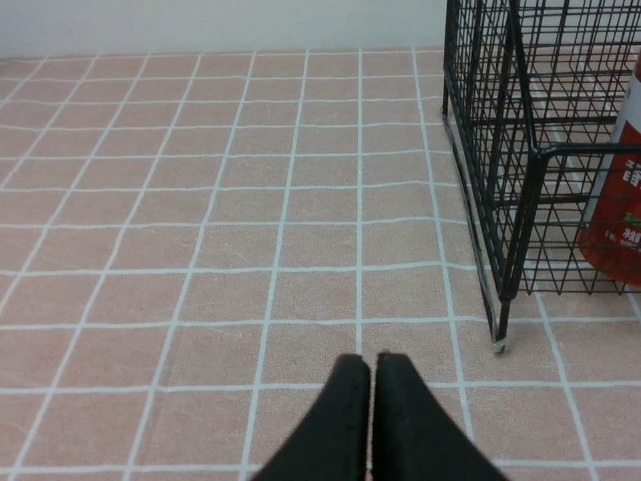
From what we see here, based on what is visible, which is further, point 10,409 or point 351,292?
point 351,292

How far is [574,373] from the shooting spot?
282 mm

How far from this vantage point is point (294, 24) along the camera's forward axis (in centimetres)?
56.1

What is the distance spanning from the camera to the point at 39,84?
1.788 ft

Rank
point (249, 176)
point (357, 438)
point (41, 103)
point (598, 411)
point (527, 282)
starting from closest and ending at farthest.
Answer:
point (357, 438)
point (598, 411)
point (527, 282)
point (249, 176)
point (41, 103)

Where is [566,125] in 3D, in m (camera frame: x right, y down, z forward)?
(0.185, -0.087, 0.446)

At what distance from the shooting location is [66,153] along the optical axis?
1.500 feet

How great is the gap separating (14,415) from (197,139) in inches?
9.47

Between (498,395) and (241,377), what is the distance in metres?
0.122

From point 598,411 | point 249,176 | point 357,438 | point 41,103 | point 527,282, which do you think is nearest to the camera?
point 357,438

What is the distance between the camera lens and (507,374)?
0.930ft

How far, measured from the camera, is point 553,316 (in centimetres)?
30.9

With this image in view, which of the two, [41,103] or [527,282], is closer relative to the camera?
[527,282]

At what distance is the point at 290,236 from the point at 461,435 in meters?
0.291

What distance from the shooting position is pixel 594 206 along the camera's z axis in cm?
27.5

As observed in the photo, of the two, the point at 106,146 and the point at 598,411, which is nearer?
the point at 598,411

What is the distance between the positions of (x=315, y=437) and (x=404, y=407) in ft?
0.051

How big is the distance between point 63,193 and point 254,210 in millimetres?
131

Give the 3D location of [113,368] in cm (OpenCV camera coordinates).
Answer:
(-10.0, 6.3, 30.2)

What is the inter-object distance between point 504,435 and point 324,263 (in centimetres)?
14.0

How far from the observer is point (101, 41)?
57.9cm

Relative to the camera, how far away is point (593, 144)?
8.26 inches

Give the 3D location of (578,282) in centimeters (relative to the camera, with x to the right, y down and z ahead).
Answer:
(14.3, 2.4, 32.6)
